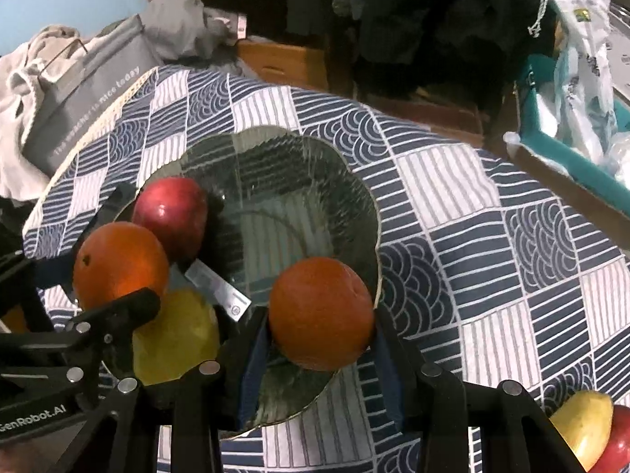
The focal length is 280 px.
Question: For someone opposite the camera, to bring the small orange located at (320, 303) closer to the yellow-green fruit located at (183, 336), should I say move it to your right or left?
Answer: Right.

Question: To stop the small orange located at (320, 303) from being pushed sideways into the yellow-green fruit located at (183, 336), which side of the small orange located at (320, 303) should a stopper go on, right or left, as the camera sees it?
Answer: Left.

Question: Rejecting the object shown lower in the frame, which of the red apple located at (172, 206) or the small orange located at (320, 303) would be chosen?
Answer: The red apple.

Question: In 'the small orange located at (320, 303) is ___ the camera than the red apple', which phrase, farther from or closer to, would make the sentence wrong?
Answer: Farther from.

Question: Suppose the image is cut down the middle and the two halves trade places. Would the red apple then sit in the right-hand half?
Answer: Yes.

